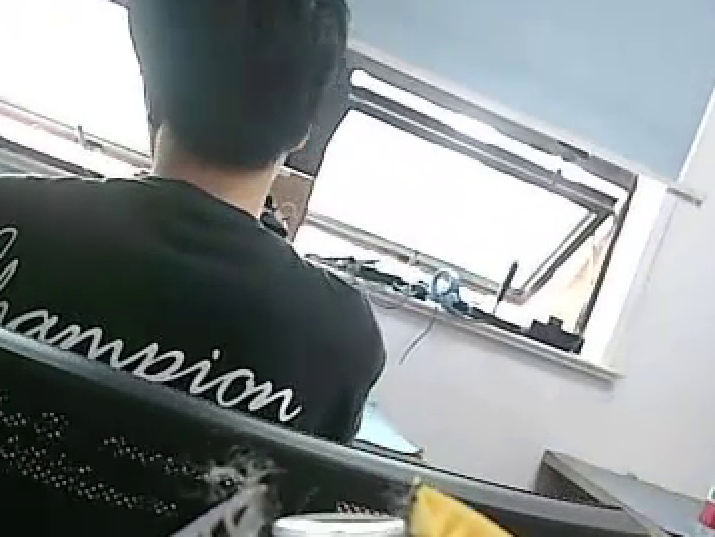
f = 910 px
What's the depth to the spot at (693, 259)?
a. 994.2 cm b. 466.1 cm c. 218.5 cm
c

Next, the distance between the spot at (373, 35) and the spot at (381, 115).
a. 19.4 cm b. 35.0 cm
a

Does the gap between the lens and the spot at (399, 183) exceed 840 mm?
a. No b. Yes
b

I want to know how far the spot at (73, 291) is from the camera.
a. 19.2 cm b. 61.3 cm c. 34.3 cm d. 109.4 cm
b

